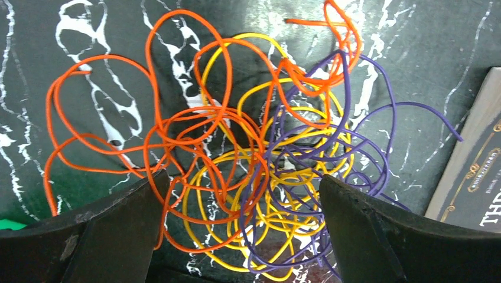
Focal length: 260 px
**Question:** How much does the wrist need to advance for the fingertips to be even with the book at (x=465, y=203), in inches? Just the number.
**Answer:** 0.4

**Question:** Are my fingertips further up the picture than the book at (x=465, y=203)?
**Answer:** yes

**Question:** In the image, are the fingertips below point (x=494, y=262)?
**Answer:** no

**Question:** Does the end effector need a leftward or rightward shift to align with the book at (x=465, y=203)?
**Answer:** right

